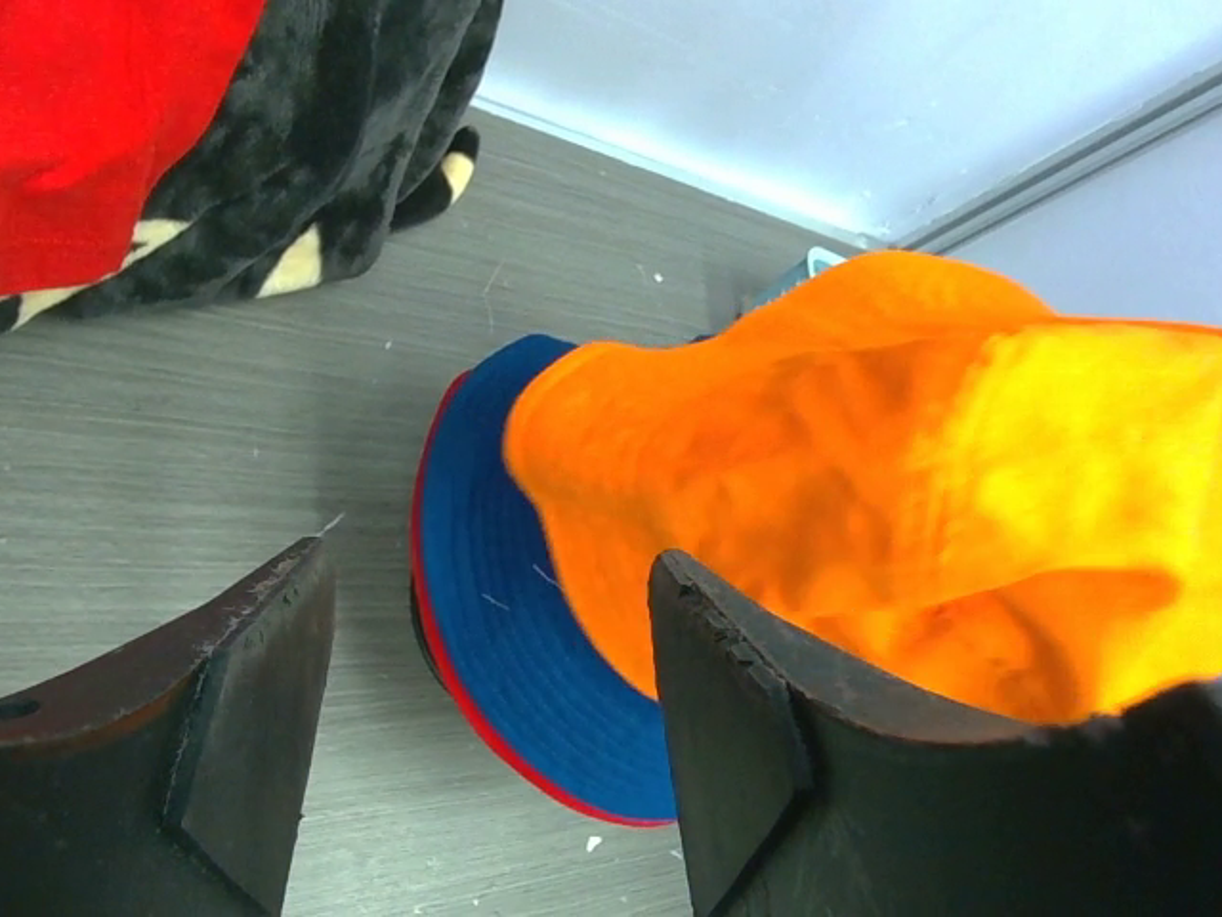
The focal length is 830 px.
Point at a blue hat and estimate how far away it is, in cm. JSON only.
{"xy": [558, 715], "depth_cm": 34.3}
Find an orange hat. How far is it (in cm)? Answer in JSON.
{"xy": [986, 478], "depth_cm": 20.7}
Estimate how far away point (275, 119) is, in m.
0.308
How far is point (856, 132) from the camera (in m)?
0.720
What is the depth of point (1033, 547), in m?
0.207
